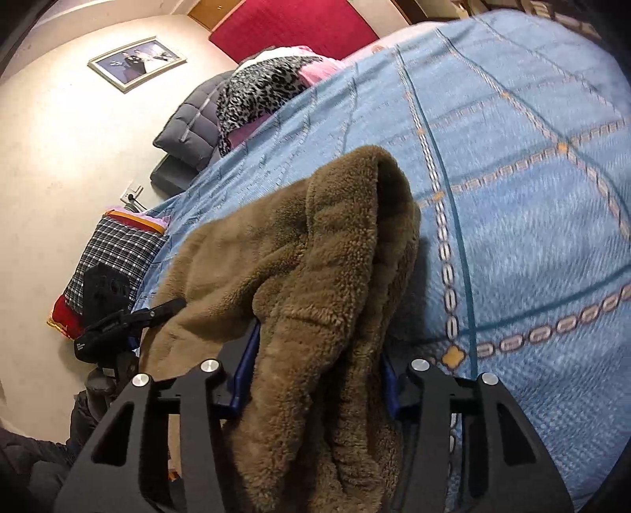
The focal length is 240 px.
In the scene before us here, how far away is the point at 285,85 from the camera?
0.90 metres

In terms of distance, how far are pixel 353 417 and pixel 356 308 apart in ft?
0.13

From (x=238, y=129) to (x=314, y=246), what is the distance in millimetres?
1227

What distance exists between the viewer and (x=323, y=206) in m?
0.10

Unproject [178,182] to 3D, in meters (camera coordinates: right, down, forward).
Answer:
(-0.884, -0.503, 1.378)

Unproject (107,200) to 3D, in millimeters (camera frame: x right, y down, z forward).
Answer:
(-1227, -349, 1032)

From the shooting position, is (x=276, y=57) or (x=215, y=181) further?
(x=276, y=57)

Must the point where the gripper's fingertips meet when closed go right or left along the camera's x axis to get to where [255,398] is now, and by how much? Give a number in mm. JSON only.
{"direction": "left", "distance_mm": 20}

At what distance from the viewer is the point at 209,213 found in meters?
0.64

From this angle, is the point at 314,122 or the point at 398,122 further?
the point at 314,122

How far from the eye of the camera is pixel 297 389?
68 millimetres

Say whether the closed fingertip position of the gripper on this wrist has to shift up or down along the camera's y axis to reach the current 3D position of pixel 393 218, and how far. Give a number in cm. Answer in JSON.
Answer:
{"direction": "up", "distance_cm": 5.4}

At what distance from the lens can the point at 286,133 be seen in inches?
22.94

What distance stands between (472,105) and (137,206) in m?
1.62

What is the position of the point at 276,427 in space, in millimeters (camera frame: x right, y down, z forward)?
(-11, 51, 60)

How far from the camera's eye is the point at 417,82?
12.49 inches

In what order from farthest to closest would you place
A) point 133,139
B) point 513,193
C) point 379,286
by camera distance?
1. point 133,139
2. point 513,193
3. point 379,286

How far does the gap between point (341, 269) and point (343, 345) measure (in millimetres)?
26

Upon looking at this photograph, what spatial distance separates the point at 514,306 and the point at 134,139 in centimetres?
199.9

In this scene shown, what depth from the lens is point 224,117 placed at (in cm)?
134.3

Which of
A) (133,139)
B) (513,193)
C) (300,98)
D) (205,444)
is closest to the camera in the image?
(205,444)

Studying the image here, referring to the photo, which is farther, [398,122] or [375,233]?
[398,122]

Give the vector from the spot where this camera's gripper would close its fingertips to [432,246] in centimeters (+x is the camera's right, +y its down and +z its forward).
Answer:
(8.1, -4.5, 2.3)

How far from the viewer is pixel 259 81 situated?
932 millimetres

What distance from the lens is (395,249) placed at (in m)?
0.10

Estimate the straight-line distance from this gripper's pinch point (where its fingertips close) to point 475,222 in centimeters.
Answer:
12.6

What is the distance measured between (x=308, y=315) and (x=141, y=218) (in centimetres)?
120.7
